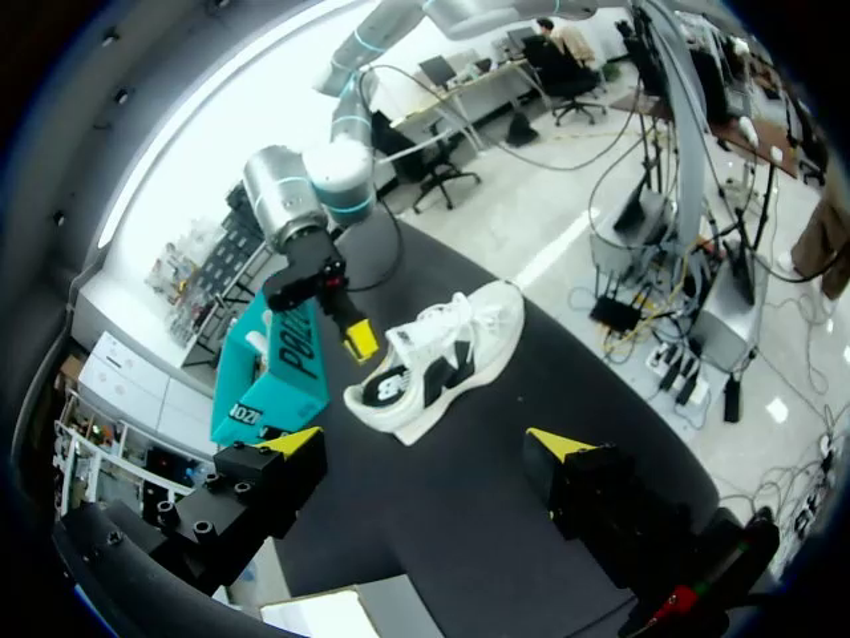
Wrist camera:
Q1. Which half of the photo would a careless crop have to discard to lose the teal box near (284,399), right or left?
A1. left

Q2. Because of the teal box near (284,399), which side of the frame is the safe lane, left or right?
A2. right

